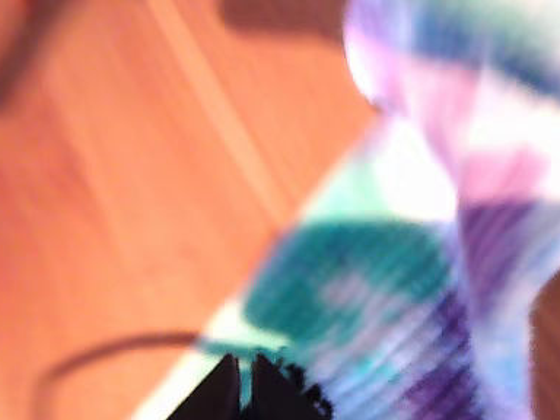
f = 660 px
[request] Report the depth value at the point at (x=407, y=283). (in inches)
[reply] 5.9 inches.
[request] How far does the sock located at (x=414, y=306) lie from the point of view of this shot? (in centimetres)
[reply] Maybe 14.7 centimetres.
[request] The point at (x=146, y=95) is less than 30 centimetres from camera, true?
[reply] yes
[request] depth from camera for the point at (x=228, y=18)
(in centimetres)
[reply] The depth is 19.5 centimetres.
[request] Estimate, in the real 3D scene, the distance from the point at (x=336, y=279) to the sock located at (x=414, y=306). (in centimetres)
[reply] My estimate is 1.9 centimetres.
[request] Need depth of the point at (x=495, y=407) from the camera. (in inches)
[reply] Estimated at 5.4 inches.
